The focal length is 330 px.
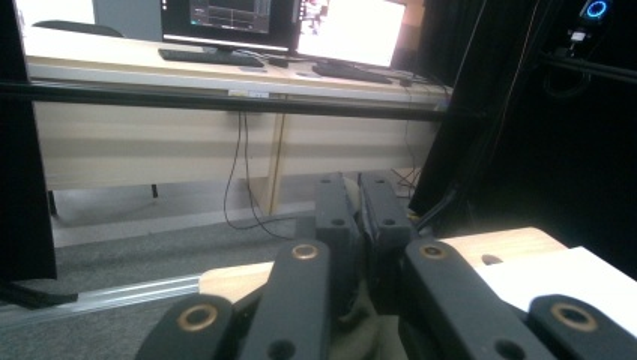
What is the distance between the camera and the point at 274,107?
1.032 m

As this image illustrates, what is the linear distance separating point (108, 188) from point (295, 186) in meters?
1.004

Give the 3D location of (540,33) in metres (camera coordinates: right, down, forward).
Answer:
(0.883, -0.587, 1.293)

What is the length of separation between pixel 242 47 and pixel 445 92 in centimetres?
115.0

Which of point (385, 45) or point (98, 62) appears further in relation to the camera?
point (385, 45)

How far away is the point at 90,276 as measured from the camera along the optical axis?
1.182m

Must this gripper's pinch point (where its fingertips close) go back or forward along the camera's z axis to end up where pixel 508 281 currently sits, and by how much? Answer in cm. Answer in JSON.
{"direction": "forward", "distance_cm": 45.0}

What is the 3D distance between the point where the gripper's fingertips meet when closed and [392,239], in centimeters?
3.5

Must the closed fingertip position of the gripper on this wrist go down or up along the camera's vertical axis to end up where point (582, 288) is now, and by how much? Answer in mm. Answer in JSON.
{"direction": "down", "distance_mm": 188}

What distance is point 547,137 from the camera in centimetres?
144.3

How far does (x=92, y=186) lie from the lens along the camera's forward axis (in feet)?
4.120

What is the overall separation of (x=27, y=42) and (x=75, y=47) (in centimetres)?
13.5

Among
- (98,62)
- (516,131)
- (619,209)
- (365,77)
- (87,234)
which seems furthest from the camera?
(365,77)

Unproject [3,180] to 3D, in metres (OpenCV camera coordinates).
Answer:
(-0.836, 0.002, 0.859)

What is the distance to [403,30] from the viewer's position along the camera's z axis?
223.8 centimetres

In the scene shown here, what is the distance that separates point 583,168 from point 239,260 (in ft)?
4.851

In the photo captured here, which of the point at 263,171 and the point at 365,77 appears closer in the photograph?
the point at 263,171

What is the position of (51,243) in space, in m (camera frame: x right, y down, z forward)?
(-0.821, 0.196, 0.993)

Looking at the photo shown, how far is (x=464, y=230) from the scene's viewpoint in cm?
169.4

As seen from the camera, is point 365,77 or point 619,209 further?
point 365,77

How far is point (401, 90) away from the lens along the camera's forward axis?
1704 millimetres

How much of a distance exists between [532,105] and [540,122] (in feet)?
0.280

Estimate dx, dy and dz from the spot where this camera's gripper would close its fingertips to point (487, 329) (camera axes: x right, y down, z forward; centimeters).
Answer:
(1.7, 1.6, -6.3)

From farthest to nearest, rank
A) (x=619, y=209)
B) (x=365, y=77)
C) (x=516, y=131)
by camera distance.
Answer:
(x=365, y=77) > (x=516, y=131) > (x=619, y=209)

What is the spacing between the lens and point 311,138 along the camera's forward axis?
5.356 ft

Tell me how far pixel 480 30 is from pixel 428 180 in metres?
0.725

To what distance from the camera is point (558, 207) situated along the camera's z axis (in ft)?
4.635
